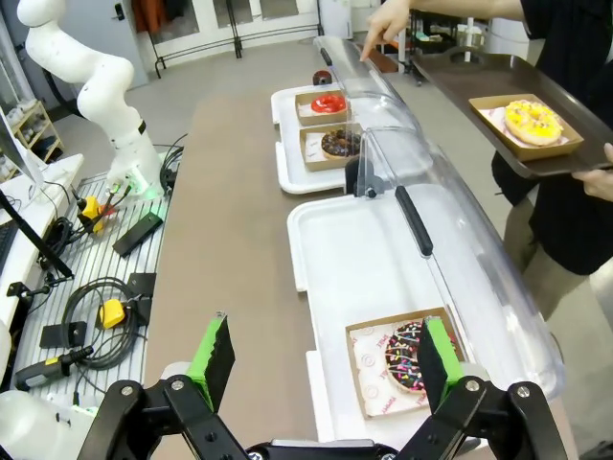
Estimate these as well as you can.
Query: What is the depth value of point (170, 75)?
A. 3.54m
B. 2.36m
Result: A.
Query: What is the direct line distance between point (27, 128) and point (510, 321)?
A. 3.94m
B. 2.08m
C. 1.10m
Result: A.
Query: Is point (27, 128) or is point (137, 86) the farther one from the camera?
A. point (27, 128)
B. point (137, 86)
Result: B.
Query: Is point (510, 321) nearer the camera than point (467, 125), or is it the reverse?
A. point (510, 321)
B. point (467, 125)
Result: A.
Query: point (126, 333) further than 0.3m from cam
A. No
B. Yes
Result: B.
Query: I'd like to know the distance between point (137, 86) and point (335, 17).
A. 3.82m
B. 2.42m
Result: B.
Query: i need the depth for point (335, 17)
A. 3.33m
B. 1.58m
Result: A.
